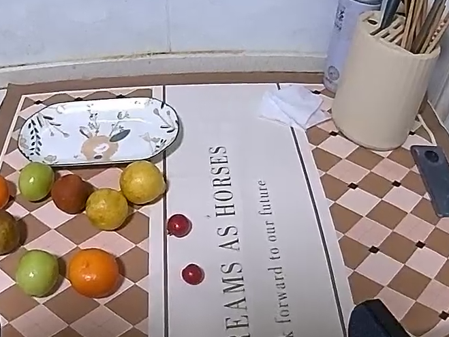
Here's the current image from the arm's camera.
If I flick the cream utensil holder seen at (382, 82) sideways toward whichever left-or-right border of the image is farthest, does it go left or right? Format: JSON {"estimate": "left"}
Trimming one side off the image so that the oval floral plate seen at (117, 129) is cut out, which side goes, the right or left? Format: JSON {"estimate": "left"}
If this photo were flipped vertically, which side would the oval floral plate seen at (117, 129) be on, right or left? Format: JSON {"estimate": "left"}
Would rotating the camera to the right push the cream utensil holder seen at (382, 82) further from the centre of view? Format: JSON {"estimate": "no"}
